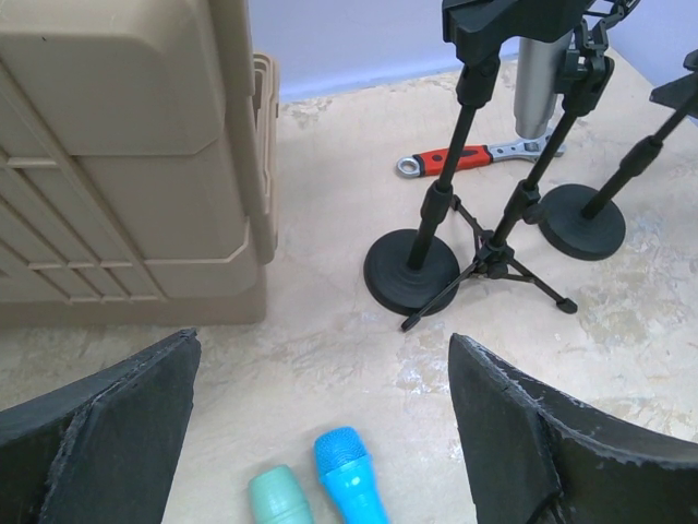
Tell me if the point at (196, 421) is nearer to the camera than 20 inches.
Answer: yes
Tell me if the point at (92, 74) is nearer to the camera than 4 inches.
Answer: no
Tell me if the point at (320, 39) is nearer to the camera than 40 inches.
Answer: yes
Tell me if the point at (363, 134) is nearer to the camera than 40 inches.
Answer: yes
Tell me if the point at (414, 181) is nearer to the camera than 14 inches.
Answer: no
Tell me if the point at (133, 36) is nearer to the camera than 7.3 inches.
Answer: yes
